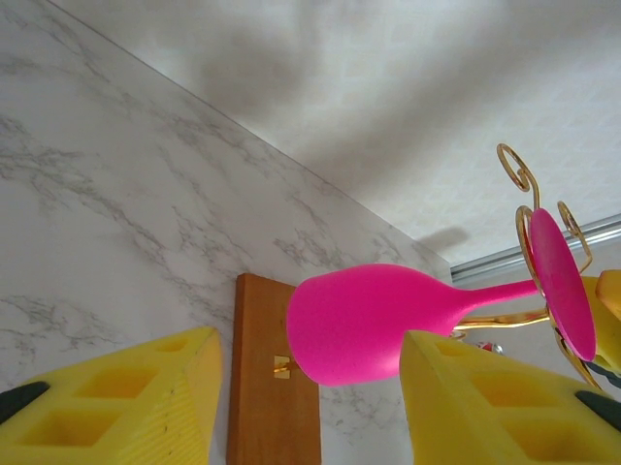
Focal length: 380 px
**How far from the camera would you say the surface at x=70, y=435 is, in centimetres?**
6.0 centimetres

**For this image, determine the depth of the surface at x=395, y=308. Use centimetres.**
23.0 centimetres

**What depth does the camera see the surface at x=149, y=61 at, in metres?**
0.490 metres

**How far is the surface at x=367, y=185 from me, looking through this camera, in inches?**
27.5 inches

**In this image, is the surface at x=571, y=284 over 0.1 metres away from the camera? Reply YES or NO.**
YES

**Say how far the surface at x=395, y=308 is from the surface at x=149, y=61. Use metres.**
0.454 metres

